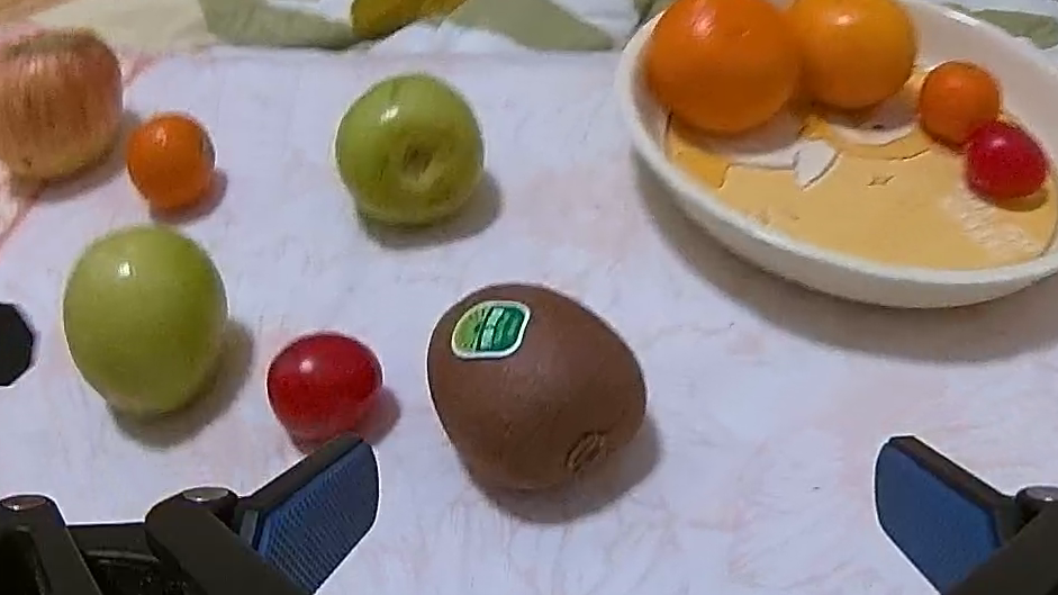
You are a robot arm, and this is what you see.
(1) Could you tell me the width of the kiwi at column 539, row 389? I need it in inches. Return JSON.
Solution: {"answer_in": 2.0}
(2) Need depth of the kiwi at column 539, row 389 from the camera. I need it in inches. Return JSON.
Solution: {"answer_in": 7.8}
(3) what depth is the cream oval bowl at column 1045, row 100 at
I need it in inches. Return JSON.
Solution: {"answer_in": 13.0}
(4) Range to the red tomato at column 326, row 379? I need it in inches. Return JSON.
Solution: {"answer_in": 8.4}
